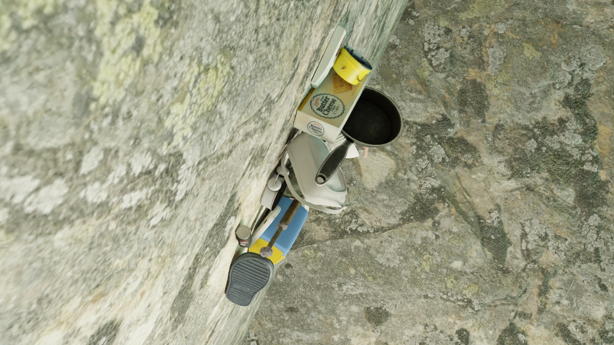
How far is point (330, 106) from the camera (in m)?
1.001
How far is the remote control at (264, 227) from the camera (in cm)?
110.9
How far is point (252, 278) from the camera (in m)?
1.088
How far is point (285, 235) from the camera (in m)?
1.208
